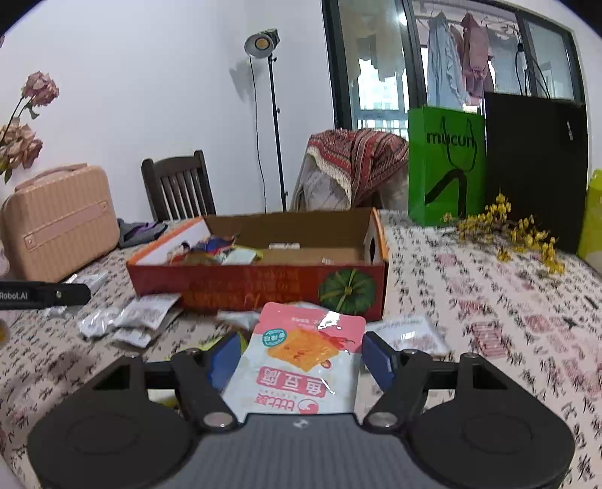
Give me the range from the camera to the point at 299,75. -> 155.4 cm or so.
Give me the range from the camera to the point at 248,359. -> 13.4 cm or so.
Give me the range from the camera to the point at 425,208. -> 55.1 cm or so.
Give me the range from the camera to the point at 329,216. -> 46.9 cm or so.
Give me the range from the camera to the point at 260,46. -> 128.2 cm or so.
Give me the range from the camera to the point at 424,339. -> 24.1 cm or so.
